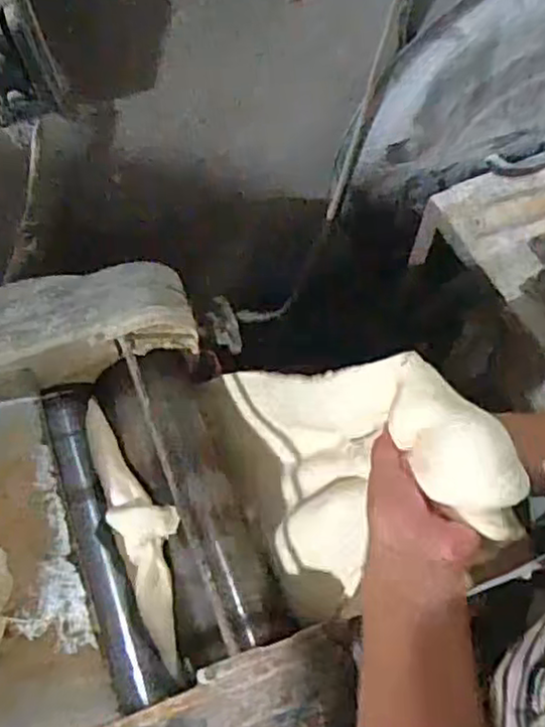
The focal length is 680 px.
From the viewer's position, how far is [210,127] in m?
0.689

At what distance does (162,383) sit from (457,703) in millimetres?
364

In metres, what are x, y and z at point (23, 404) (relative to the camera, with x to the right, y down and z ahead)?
(-0.243, 0.039, 0.648)

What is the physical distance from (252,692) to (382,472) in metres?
0.174

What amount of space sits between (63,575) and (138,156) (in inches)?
16.20

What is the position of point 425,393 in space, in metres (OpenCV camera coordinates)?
(0.103, 0.019, 0.493)

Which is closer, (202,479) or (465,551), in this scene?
(465,551)

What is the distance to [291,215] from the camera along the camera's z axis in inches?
34.28

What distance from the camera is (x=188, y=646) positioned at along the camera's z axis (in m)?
0.556

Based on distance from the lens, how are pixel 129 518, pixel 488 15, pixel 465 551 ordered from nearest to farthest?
pixel 465 551, pixel 129 518, pixel 488 15

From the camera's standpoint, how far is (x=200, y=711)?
48.4cm

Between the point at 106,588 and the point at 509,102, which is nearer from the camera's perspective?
the point at 106,588

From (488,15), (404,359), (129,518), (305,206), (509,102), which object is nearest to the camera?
(404,359)

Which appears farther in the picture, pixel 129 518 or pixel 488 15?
pixel 488 15

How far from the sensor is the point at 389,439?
0.534 meters

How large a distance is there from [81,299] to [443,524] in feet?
1.178

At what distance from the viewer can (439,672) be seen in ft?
1.320

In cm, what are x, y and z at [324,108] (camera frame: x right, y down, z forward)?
(5.5, -27.6, 73.0)

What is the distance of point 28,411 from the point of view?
655 millimetres

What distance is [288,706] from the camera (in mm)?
488

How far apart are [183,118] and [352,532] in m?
0.418

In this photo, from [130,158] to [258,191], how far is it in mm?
183

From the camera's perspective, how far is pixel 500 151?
83.5cm
